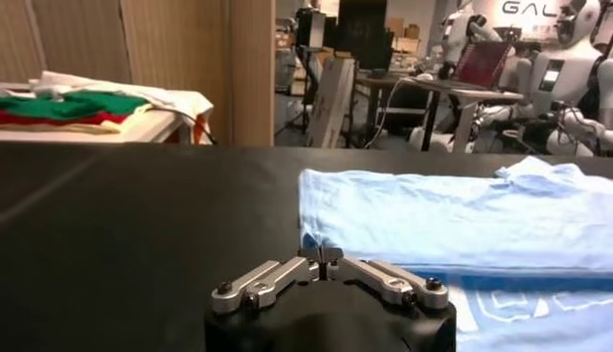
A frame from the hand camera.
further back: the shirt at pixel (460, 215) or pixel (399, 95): pixel (399, 95)
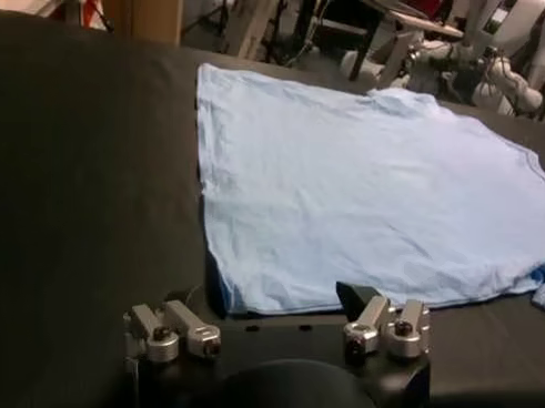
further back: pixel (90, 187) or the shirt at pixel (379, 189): shirt at pixel (379, 189)
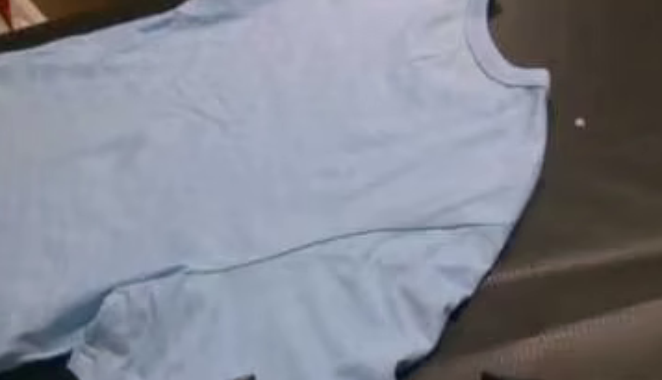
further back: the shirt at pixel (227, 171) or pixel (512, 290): shirt at pixel (227, 171)
